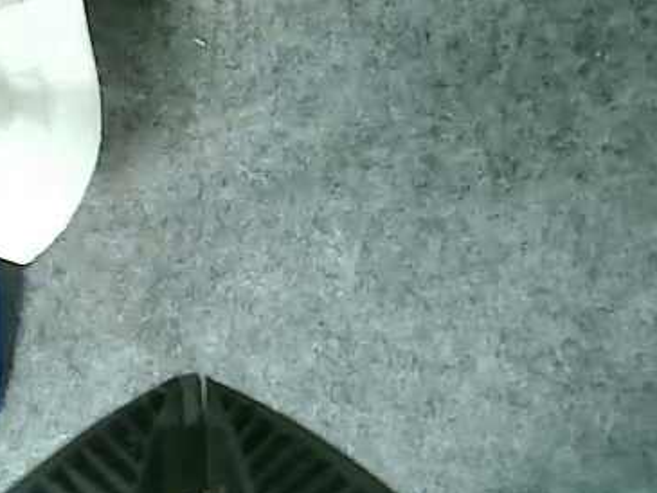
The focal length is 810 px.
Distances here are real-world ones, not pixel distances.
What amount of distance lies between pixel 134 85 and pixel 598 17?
12.0cm

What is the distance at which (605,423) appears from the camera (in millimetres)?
230

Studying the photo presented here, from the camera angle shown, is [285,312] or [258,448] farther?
[285,312]

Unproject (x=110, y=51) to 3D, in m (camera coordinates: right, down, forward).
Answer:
(-0.058, -0.052, 0.214)

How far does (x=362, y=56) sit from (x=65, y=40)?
7.7cm

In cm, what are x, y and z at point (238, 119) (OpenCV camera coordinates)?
(-2.4, -3.4, 21.7)

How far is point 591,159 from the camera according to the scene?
0.219m

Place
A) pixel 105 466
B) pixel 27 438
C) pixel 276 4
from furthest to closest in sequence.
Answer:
pixel 27 438 > pixel 276 4 > pixel 105 466

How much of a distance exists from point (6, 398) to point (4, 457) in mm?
19

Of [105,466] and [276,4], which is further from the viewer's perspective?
[276,4]

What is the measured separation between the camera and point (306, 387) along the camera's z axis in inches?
9.03

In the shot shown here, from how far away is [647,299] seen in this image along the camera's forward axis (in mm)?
226

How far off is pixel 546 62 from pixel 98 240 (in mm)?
128

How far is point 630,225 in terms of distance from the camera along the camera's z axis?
222 mm

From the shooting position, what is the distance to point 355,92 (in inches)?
8.49

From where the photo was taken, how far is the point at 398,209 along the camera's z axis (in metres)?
0.221

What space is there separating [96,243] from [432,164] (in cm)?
9.5

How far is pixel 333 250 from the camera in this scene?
0.730 ft

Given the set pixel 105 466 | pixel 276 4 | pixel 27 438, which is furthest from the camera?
pixel 27 438

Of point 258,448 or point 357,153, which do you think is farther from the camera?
point 357,153

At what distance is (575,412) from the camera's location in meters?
0.230

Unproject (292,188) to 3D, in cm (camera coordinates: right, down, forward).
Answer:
(-1.0, -1.6, 22.0)

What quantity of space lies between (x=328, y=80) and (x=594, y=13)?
6.8 centimetres
